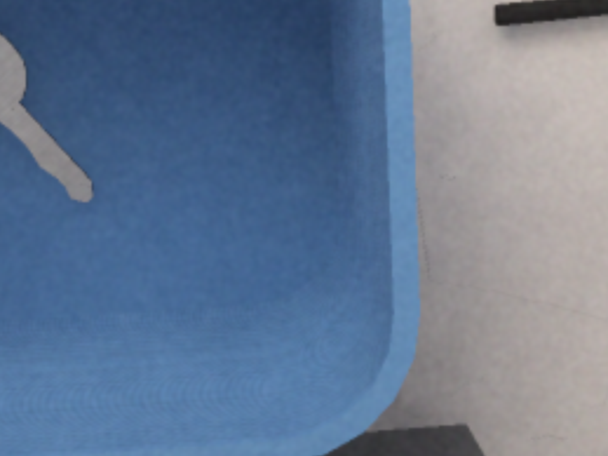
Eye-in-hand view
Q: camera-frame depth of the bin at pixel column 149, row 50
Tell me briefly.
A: That's 249 mm.
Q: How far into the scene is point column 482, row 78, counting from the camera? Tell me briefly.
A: The camera is 260 mm from point column 482, row 78.
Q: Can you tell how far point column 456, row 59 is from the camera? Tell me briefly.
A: Somewhere near 259 mm.
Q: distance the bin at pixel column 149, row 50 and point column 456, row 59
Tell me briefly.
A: It comes to 70 mm.
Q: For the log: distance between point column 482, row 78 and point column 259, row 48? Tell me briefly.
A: Estimated: 52 mm.
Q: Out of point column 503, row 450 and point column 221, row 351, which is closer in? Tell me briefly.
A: Point column 221, row 351 is closest.
